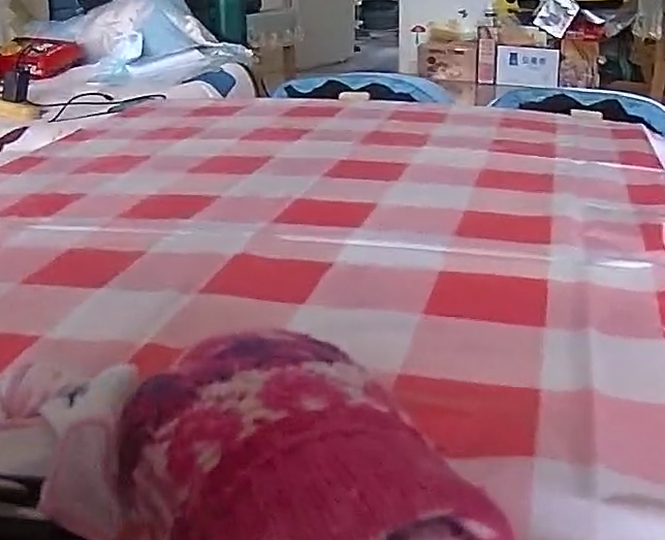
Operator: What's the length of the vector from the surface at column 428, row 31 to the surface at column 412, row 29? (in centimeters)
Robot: 8.7 cm.
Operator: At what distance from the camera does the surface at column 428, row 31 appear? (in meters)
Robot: 4.006 m.
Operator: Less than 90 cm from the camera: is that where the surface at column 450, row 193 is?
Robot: Yep.
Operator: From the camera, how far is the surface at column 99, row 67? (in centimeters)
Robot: 164.6 cm.
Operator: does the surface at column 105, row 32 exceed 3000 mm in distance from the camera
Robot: Nope.
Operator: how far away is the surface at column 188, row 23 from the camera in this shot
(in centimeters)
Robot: 171.8 cm.
